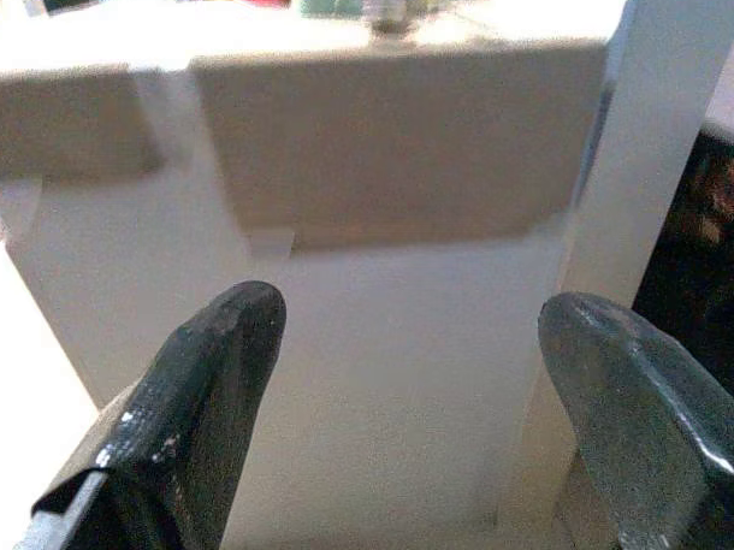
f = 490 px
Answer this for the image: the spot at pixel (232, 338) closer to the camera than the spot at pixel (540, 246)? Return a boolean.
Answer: true
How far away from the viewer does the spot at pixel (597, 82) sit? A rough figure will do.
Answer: 40 centimetres
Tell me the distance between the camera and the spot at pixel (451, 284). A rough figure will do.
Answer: 53 centimetres
